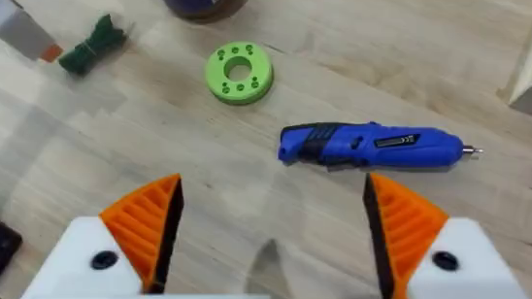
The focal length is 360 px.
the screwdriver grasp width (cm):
5.0
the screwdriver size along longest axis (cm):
22.7
